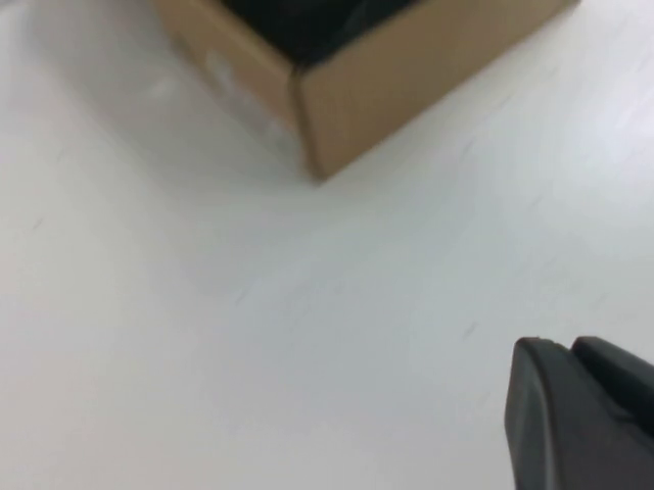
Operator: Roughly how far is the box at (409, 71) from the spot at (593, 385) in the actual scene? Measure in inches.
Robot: I get 15.5 in.
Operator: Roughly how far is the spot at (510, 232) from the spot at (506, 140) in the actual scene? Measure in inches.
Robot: I get 3.4 in.
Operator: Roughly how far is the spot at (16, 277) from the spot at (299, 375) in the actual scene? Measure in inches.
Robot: I get 9.5 in.
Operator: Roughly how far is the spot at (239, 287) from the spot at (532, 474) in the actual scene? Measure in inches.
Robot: I get 14.7 in.
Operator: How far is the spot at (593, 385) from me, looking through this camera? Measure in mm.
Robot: Its depth is about 91 mm.
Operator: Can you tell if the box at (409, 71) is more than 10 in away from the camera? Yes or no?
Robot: yes
